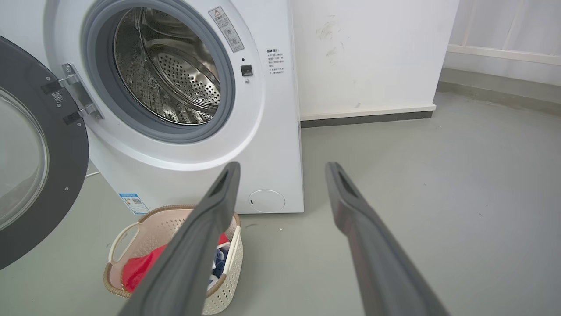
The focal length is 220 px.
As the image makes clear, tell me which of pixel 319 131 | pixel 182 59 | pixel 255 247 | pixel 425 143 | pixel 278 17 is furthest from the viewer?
pixel 319 131

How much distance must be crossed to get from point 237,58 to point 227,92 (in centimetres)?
7.7

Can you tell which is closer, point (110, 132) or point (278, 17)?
point (278, 17)

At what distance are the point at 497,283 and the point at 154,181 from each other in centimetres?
94.8

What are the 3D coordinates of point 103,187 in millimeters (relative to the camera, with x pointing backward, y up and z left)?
(-985, -143, 805)

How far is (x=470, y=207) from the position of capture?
2.185ft

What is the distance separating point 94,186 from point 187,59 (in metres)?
0.757

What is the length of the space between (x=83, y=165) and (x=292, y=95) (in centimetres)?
52.3

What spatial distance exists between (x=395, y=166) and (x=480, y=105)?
2.498 feet

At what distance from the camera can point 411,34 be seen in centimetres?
88.3

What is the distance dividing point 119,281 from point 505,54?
6.739 ft

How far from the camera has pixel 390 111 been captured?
3.531ft

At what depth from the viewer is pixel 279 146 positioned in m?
0.541

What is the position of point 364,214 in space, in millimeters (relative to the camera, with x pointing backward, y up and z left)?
(-82, -22, -33)

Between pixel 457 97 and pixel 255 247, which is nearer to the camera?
pixel 255 247

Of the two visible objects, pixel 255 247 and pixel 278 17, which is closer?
pixel 278 17

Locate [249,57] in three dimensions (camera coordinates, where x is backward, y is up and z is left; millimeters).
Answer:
(-434, 199, 57)

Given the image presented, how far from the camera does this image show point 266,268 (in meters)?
0.602

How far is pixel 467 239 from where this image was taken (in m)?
0.586

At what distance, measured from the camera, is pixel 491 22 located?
117.2cm

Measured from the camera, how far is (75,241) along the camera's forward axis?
754mm

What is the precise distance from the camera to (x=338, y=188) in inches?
3.72

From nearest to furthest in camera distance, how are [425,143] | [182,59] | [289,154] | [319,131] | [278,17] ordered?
[278,17], [289,154], [182,59], [425,143], [319,131]
